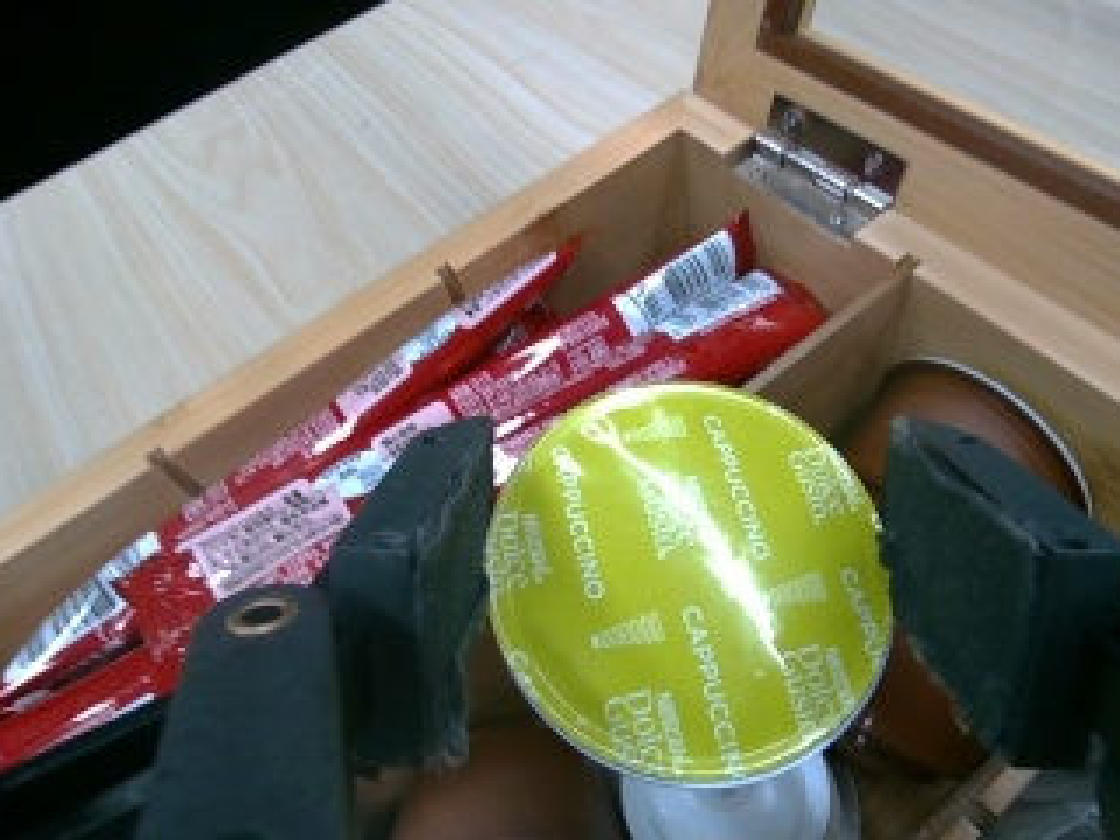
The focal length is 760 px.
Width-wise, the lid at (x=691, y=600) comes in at 5cm.
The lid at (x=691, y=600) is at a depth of 8cm.
